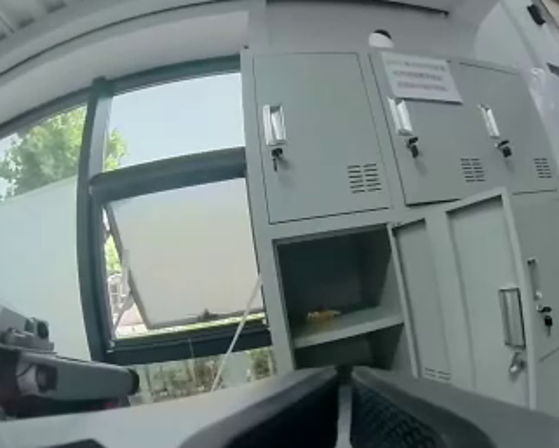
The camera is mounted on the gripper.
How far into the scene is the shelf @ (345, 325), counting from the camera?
Looks like 0.56 metres.

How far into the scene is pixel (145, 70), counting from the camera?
Looks like 1.50 metres.

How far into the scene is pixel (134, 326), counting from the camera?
Looks like 1.40 metres.

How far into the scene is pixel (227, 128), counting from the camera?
Looks like 1.50 metres.

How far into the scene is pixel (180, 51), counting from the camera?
Looks like 1.41 metres.

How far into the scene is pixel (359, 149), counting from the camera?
Looks like 0.55 metres.

